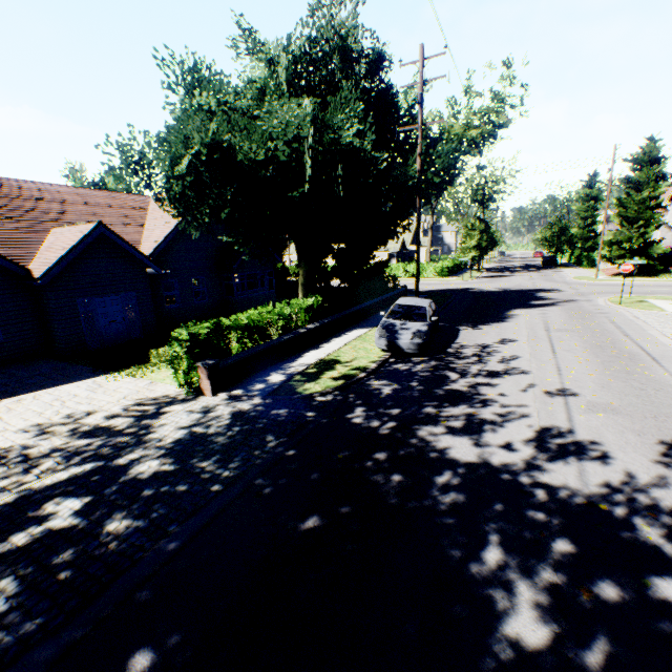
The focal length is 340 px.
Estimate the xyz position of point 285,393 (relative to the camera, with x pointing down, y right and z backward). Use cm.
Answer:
(155, -138, -909)

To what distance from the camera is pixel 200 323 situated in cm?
1029

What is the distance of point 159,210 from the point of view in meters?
20.8

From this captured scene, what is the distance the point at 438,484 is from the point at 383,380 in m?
4.58

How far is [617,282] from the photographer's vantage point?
96.4ft

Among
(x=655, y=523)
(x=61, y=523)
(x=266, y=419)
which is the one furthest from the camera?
(x=266, y=419)

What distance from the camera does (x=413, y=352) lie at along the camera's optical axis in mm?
11688

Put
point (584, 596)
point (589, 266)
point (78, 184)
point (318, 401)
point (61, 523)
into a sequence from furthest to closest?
point (78, 184)
point (589, 266)
point (318, 401)
point (61, 523)
point (584, 596)

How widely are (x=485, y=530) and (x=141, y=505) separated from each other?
201 inches

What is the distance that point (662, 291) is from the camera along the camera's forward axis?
23.9 meters

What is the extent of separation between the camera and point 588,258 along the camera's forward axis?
142 ft

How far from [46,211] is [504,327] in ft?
74.0

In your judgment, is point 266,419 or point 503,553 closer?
point 503,553

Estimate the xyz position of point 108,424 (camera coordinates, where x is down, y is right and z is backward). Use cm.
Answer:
(211, -540, -798)

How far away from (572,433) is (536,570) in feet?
12.5

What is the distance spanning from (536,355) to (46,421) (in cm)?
1443

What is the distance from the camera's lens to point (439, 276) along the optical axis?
129 ft

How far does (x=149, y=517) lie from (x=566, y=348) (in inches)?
528

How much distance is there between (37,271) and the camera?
41.9 feet

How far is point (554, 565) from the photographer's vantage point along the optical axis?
159 inches

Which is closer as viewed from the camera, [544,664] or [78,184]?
[544,664]

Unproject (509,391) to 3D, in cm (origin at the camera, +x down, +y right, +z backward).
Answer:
(145, 458, -886)

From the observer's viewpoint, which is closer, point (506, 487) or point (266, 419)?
point (506, 487)
